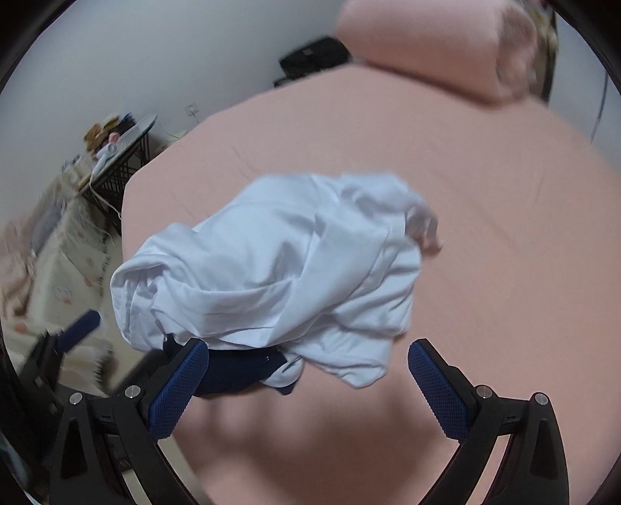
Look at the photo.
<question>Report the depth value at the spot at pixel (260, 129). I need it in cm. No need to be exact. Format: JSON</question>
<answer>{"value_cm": 39}</answer>
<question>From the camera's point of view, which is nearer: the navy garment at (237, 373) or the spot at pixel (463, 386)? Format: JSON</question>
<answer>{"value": "spot at pixel (463, 386)"}</answer>
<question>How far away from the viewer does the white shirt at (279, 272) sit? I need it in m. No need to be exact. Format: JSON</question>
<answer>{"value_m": 0.14}</answer>
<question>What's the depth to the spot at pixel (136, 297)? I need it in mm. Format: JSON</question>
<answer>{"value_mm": 149}</answer>
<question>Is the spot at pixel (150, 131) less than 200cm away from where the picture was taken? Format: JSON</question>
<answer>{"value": true}</answer>
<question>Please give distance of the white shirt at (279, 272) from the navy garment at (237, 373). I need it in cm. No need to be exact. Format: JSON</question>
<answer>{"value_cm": 8}</answer>
